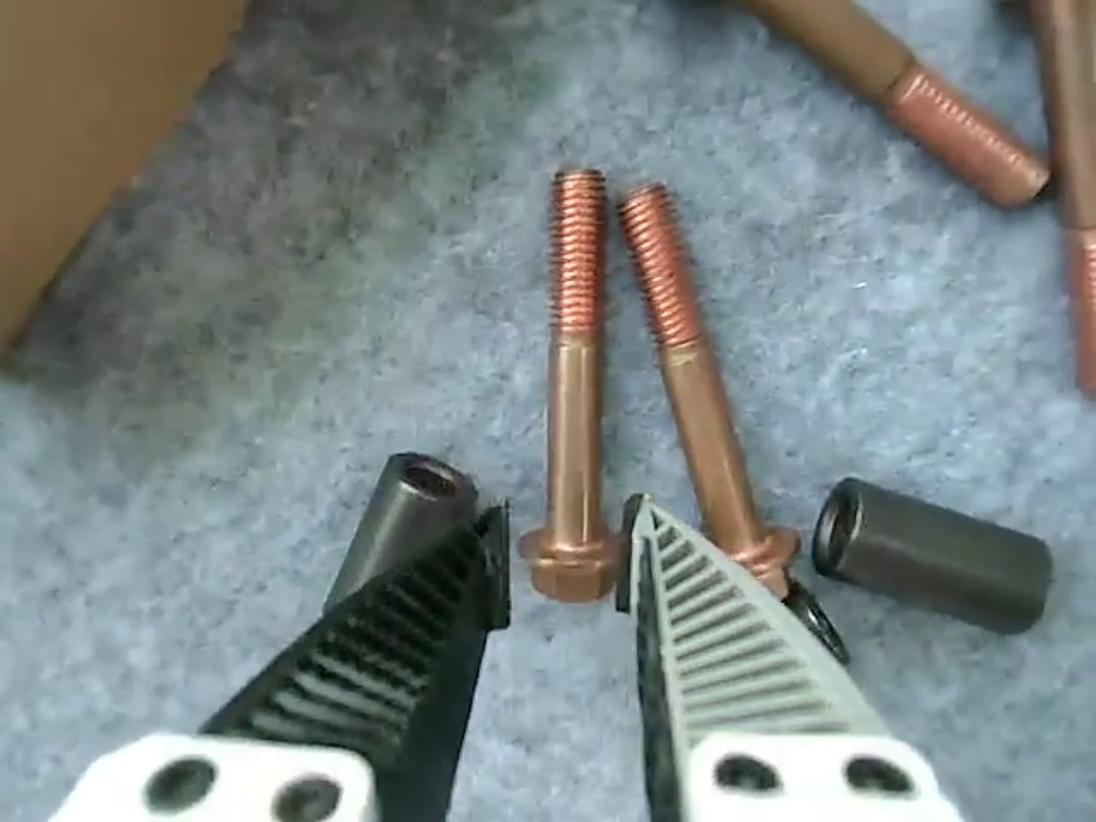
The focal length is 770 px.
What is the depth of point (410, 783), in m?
0.083
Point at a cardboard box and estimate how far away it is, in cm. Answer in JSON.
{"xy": [100, 76], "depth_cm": 11.2}
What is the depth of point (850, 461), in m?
0.138
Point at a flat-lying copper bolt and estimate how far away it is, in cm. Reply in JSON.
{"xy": [572, 552], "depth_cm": 13.3}
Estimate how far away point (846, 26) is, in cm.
11.8
